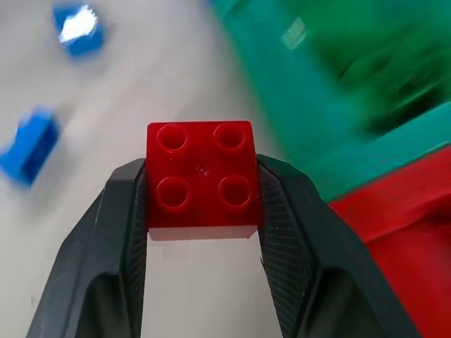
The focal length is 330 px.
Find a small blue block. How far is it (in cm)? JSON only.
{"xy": [21, 162], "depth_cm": 13.7}
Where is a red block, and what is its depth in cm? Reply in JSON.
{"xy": [202, 166], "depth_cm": 8.7}
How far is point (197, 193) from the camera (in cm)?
8.4
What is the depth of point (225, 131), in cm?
9.3
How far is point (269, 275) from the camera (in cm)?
8.0
